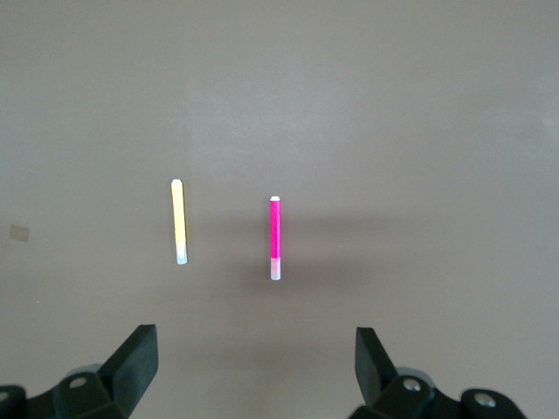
The straight-line distance between the gripper tips and the magenta pen is 0.365 meters.
